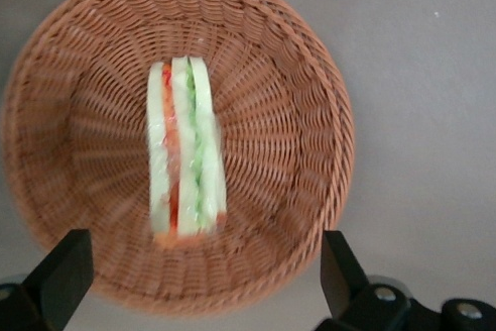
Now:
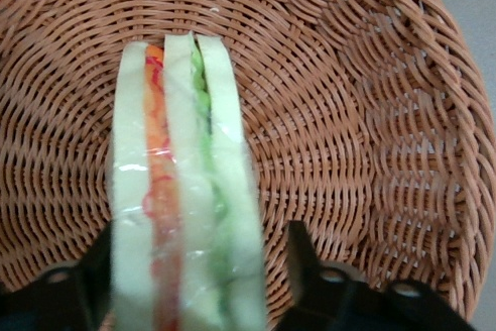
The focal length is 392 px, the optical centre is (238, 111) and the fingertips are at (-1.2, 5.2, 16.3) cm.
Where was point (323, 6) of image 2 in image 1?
[260, 35]
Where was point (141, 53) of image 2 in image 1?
[160, 69]
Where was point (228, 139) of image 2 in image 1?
[204, 111]
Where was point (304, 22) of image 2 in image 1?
[252, 43]
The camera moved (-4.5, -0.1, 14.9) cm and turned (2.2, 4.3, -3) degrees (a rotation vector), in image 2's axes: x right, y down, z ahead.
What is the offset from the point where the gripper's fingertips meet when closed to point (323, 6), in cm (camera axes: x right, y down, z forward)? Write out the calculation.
Same point in image 1: (260, 35)
Lens distortion: small
Corrected for the turn = (260, 35) rotated by (-2.2, -4.3, 3) degrees = (234, 51)
Parallax in x = 234 - 323 = -89 px
Pixels from centre = 234 - 238 = -4 px
Depth = (focal length * move right - pixels from centre * move ahead) / parallax = (392 * (-4.5) - (-4) * 14.9) / (-89) = (-1764 - (-59.6)) / (-89) = -1704.4 / (-89) = 19.2 cm
Right of the camera = (x - centre x) * depth / focal length = (323 - 238) * 19.2 / 392 = 4.2 cm
Down from the camera = (y - centre y) * depth / focal length = (6 - 111) * 19.2 / 392 = -5.1 cm
Offset = (right, down, depth) - fingertips = (4.2, -5.1, 19.2) - (-1.2, 5.2, 16.3) = (5.4, -10.3, 2.9) cm
Between the fingers? no
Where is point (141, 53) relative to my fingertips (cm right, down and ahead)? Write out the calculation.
Same point in image 1: (160, 69)
Lens distortion: small
Corrected for the turn = (160, 69) rotated by (-2.2, -4.3, 3) degrees = (131, 79)
Parallax in y = 79 - 53 = 26 px
Pixels from centre = 79 - 111 = -32 px
Depth = (focal length * move down - pixels from centre * move ahead) / parallax = (392 * (-0.1) - (-32) * 14.9) / 26 = (-39.2 - (-476.8)) / 26 = 437.6 / 26 = 16.8 cm
Right of the camera = (x - centre x) * depth / focal length = (141 - 238) * 16.8 / 392 = -4.2 cm
Down from the camera = (y - centre y) * depth / focal length = (53 - 111) * 16.8 / 392 = -2.5 cm
Offset = (right, down, depth) - fingertips = (-4.2, -2.5, 16.8) - (-1.2, 5.2, 16.3) = (-3.0, -7.7, 0.5) cm
Between the fingers? no
